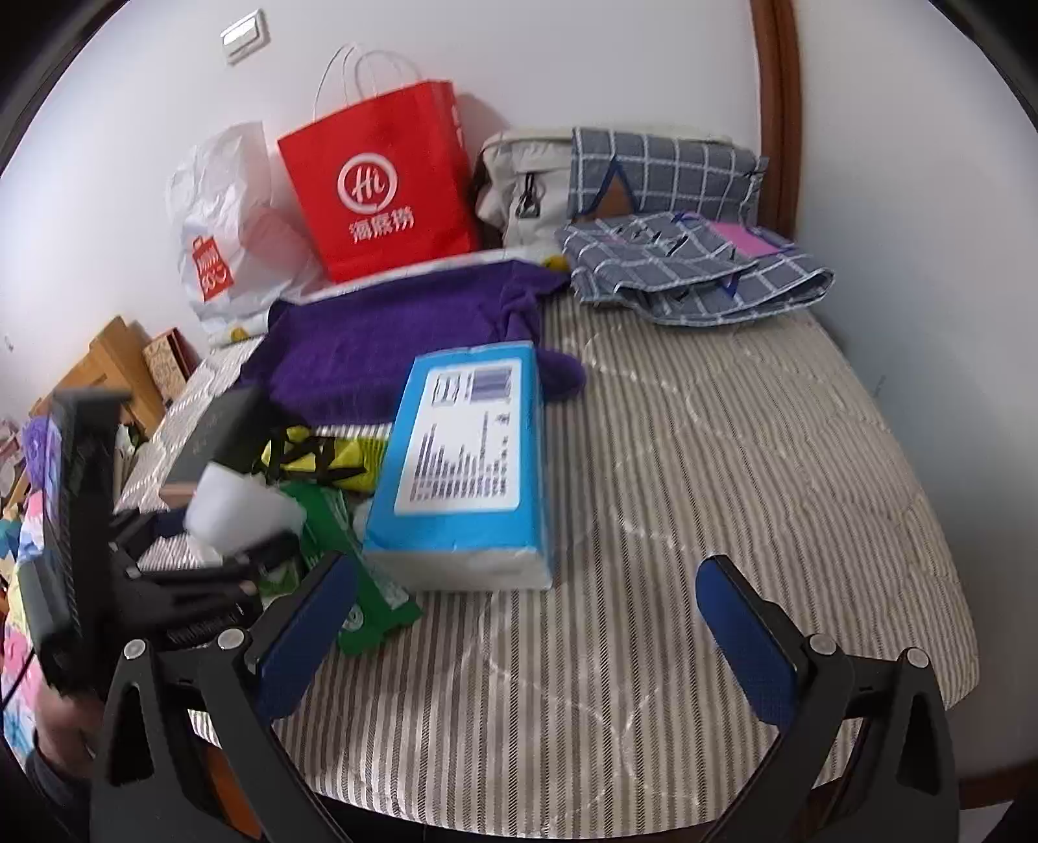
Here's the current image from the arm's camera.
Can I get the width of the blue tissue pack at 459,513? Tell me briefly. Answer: The blue tissue pack at 459,513: about 0.089 meters.
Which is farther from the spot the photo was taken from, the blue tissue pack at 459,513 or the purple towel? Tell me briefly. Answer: Looks like the purple towel.
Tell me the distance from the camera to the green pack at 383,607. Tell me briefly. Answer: It's about 0.209 meters away.
